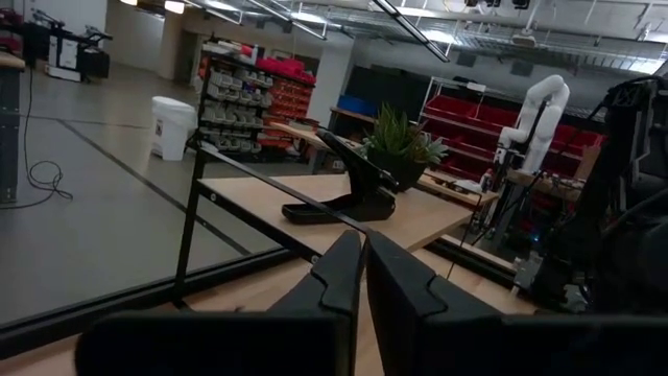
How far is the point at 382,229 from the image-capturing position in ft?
1.178

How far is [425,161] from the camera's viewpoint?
0.553 m

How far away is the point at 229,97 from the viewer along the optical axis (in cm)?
379.7

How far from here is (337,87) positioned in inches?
180.60

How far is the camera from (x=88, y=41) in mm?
4069

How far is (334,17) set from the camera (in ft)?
14.378

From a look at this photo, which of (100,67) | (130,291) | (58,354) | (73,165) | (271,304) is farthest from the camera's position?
(100,67)

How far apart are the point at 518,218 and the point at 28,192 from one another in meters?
3.099

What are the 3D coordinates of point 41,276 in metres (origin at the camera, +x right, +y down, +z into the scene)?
(-1.206, 0.347, 1.365)

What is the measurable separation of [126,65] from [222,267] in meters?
5.050

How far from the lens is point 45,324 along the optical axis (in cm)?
29.3

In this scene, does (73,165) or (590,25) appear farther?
(590,25)

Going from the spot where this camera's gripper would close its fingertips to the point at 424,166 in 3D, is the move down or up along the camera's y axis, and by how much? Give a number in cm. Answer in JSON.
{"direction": "up", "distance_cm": 6.0}

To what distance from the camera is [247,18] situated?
14.149ft

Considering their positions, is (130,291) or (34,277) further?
(34,277)

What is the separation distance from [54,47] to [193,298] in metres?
5.089

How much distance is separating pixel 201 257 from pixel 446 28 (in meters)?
4.053

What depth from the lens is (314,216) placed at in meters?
0.307

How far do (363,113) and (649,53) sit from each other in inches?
122.12

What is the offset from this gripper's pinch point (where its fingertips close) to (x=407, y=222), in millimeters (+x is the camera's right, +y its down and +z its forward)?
(76, 19, 301)

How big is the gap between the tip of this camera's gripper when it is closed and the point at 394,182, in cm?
26.5

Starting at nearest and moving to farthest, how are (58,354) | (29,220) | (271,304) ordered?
(58,354) → (271,304) → (29,220)

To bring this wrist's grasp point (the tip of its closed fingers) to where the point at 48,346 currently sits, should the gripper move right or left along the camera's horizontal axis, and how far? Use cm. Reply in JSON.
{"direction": "left", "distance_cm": 25.7}

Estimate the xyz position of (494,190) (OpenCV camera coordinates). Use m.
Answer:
(1.140, -0.005, 2.433)

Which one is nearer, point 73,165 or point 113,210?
point 113,210

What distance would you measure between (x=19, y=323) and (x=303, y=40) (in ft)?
15.254

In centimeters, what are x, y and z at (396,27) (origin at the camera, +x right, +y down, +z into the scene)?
(77.1, -211.3, 434.5)
